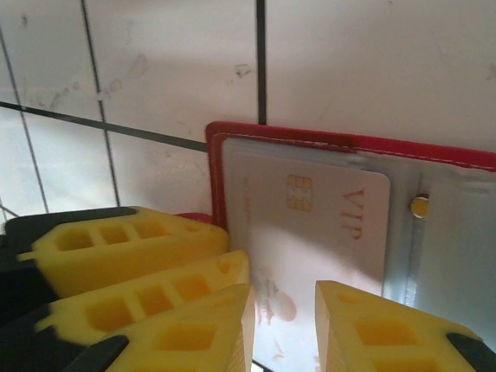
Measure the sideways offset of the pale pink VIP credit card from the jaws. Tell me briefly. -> 0.8 centimeters to the right.
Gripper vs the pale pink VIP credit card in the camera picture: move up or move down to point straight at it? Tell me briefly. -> Up.
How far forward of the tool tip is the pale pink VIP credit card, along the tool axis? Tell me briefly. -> 2.2 centimeters in the pointing direction.
